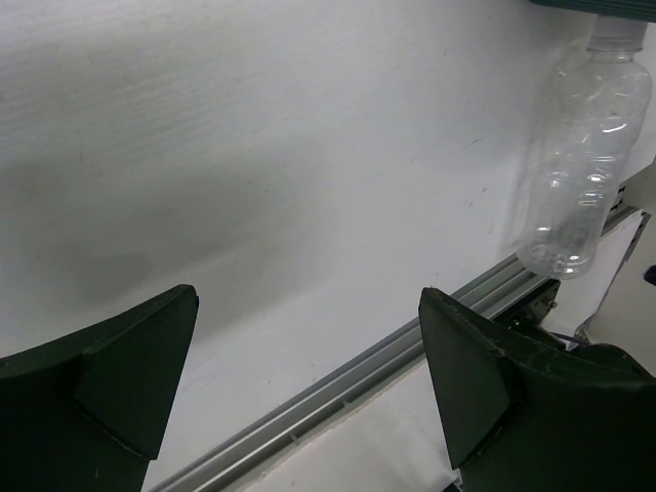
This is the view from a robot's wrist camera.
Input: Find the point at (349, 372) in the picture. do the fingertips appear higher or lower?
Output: The fingertips are higher in the picture.
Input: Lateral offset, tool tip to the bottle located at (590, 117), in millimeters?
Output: Centering the tool tip on the bottle located at (590, 117) calls for a sideways translation of 217 millimeters right.
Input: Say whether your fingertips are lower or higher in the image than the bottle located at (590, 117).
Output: In the image, the fingertips appear lower than the bottle located at (590, 117).
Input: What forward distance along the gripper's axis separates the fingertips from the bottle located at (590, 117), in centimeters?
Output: The axial distance from the jaws to the bottle located at (590, 117) is 19.9 centimeters.
